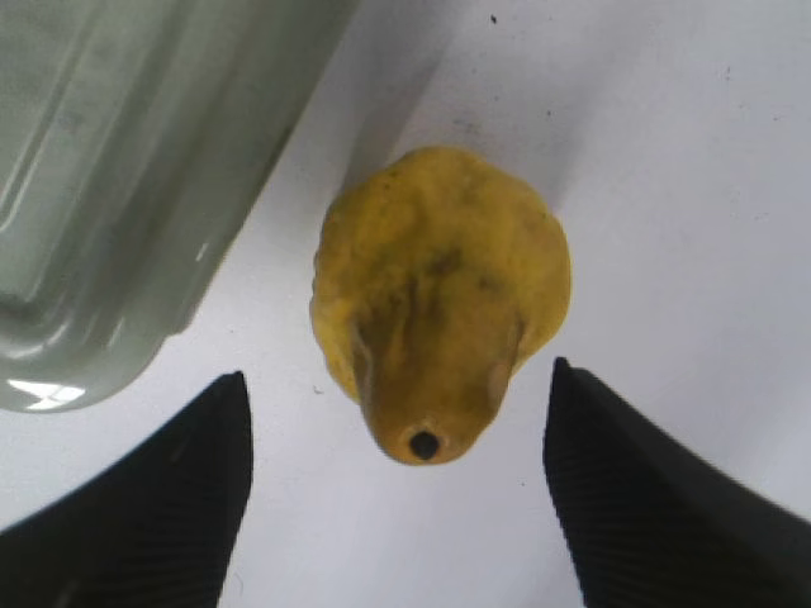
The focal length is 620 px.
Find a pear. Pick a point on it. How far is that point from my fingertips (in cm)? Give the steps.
Where the fingertips would meet: pixel (402, 411), depth ≈ 12.1 cm
Pear: pixel (437, 290), depth ≈ 13.3 cm
Ahead = object depth - fingertip depth = 13.3 - 12.1 = 1.2 cm
Right of the fingertips ≈ 0.7 cm
Down from the fingertips ≈ -2.3 cm
Distance = √(ahead² + right² + down²) = √(1.2² + 0.7² + (-2.3)²) = 2.7 cm
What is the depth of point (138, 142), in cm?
17.1
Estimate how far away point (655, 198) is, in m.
0.21
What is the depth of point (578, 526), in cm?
10.6
